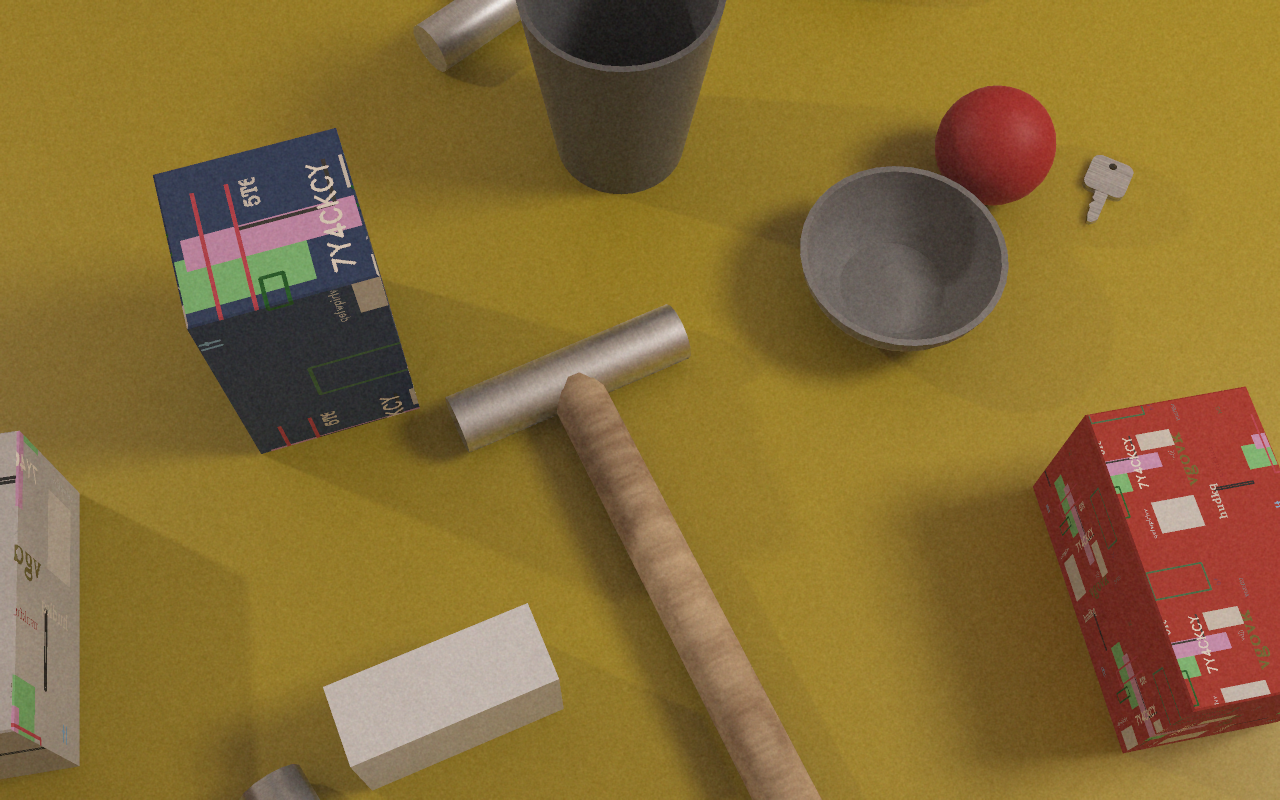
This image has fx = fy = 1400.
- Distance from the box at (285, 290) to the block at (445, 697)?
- 166 mm
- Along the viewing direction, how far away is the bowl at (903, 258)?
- 674 mm
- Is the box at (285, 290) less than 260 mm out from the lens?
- No
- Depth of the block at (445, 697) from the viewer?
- 534 mm
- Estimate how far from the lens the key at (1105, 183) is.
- 695 mm
